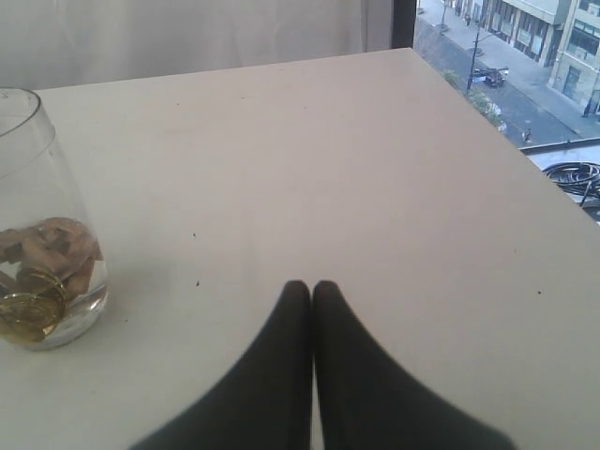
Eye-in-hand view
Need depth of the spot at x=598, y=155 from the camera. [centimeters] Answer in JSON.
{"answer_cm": 187.4}
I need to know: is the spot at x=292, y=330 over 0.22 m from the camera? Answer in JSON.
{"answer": false}
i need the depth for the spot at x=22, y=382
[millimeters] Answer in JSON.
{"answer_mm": 298}
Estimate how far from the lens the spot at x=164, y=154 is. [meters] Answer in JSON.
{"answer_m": 0.527}
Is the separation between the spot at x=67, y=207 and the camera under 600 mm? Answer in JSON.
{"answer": true}
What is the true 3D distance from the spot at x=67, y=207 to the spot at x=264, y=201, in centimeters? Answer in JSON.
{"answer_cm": 18.4}
